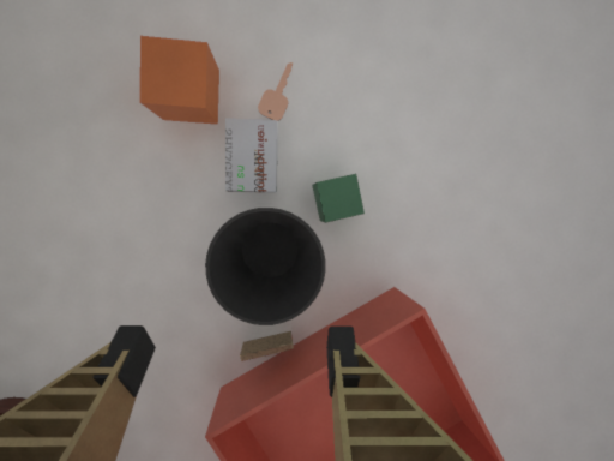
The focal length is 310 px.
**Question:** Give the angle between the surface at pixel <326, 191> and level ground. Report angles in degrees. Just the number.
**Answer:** 1

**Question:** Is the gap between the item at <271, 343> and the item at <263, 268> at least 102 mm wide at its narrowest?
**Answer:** nope

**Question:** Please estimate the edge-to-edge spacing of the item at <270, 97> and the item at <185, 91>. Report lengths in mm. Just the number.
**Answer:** 40

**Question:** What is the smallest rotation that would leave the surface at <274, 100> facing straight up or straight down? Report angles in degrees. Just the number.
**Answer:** 0

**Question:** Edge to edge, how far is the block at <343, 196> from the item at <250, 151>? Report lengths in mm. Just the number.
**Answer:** 37

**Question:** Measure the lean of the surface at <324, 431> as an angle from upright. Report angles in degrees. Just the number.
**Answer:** 90

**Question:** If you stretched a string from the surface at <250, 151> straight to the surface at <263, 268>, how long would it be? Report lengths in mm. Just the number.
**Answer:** 120

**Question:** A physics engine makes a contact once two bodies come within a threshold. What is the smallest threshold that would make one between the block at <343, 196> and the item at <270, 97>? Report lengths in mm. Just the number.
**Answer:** 74

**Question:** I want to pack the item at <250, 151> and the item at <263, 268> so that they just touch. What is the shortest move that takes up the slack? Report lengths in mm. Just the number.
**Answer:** 25

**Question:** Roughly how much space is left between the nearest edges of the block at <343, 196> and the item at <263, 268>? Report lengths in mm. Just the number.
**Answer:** 24

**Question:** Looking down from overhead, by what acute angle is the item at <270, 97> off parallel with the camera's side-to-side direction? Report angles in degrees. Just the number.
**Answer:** 65

